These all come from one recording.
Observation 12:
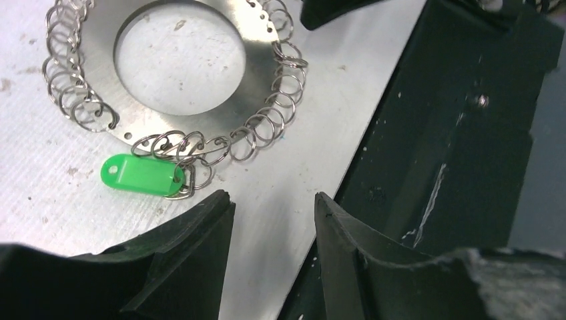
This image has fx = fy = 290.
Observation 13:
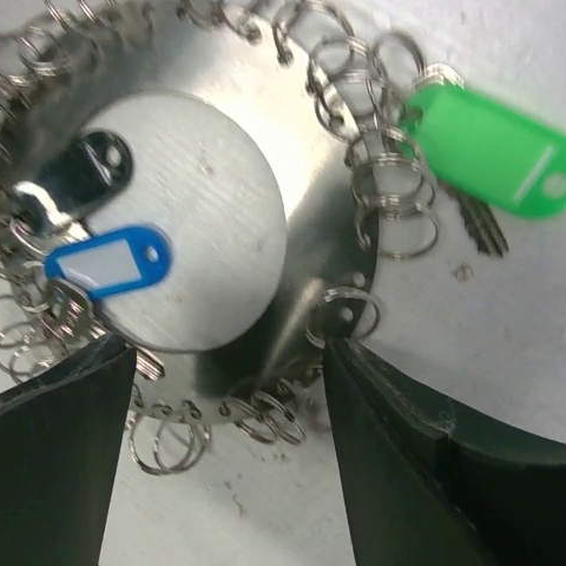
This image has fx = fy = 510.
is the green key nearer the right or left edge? right
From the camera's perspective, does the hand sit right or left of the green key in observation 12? right
